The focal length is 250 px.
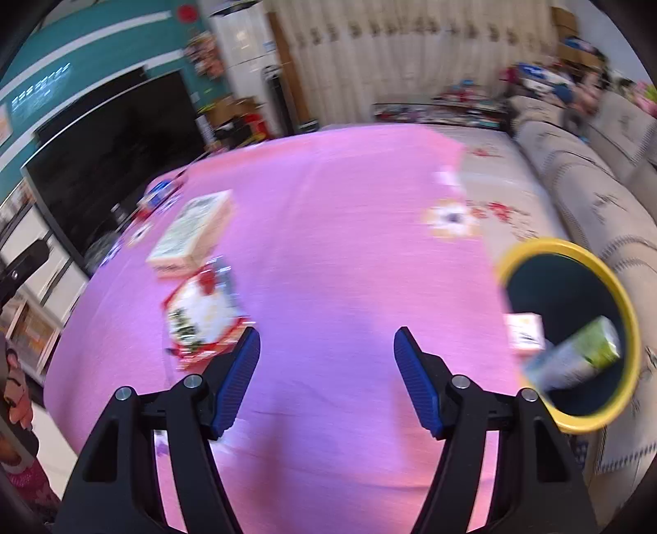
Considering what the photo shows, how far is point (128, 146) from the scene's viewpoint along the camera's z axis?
3.873ft

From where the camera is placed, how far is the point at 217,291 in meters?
0.211

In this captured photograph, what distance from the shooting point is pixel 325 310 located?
0.594ft

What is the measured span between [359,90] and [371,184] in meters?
2.624

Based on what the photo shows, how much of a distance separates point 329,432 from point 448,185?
262 millimetres

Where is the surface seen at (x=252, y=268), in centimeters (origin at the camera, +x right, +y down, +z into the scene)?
(-6.8, 0.0, 22.8)

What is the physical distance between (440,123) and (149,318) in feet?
7.831

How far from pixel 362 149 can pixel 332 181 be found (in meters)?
0.088

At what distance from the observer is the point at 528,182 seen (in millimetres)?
1034

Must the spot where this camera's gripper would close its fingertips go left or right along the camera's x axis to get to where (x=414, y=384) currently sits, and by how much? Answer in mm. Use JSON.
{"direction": "right", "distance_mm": 32}

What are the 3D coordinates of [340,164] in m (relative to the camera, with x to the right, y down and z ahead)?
(0.020, -0.145, 0.329)

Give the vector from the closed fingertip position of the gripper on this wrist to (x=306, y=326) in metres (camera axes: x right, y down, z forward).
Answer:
(-0.015, 0.004, 0.046)

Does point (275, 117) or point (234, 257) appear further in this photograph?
point (275, 117)

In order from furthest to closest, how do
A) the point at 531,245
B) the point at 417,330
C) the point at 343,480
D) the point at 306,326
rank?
the point at 531,245 > the point at 306,326 > the point at 417,330 > the point at 343,480

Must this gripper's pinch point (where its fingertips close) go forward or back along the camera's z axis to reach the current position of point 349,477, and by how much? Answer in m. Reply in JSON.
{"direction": "back", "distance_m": 0.027}

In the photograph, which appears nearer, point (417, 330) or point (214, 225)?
point (417, 330)

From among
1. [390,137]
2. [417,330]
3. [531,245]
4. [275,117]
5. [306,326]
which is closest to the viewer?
[417,330]

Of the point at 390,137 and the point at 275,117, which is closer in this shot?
the point at 390,137

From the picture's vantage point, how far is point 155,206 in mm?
412

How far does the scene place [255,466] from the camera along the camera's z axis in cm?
11.3

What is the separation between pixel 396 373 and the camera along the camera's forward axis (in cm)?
13.9

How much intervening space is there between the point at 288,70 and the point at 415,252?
9.185 ft

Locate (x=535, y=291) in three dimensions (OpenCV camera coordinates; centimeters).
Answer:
(27.1, 3.0, 24.4)

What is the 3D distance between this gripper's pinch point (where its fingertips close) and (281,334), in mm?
58

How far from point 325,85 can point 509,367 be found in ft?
9.602

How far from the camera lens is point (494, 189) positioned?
104.4 cm

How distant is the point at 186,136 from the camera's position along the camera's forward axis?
160.1cm
